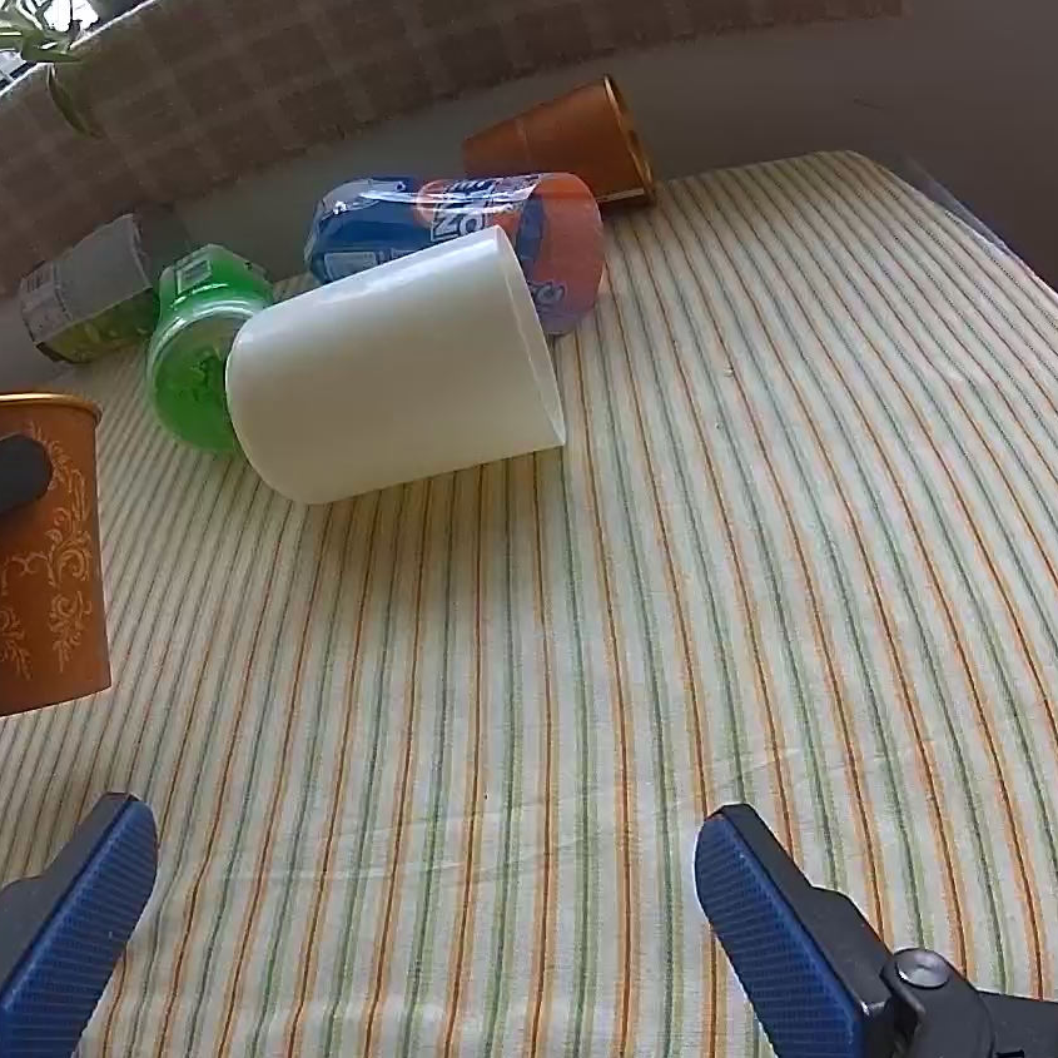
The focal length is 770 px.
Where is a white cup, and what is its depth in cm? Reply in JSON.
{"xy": [416, 366], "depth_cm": 21.4}
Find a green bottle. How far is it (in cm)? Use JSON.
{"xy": [208, 293], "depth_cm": 29.4}
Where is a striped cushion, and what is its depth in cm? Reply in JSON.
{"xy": [868, 552], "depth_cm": 18.5}
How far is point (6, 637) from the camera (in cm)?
18.3
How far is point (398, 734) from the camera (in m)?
0.203
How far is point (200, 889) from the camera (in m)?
0.191
